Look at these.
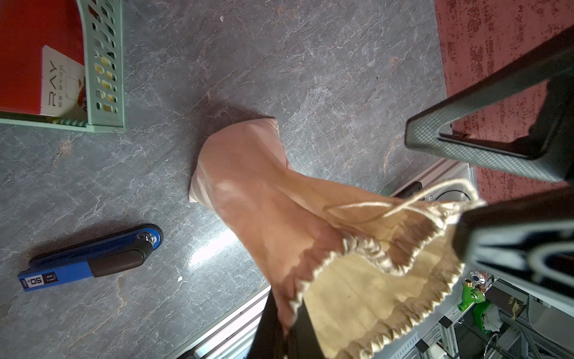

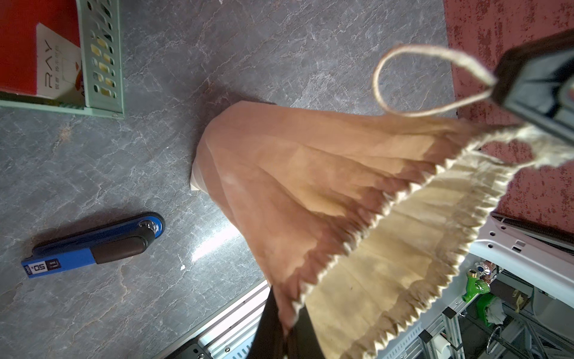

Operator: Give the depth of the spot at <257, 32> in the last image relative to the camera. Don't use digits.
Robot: Thirty-two centimetres.
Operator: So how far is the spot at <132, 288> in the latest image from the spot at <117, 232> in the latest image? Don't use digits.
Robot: Eleven centimetres.
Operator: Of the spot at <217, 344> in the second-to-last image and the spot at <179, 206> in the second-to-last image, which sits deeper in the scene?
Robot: The spot at <217, 344> in the second-to-last image.
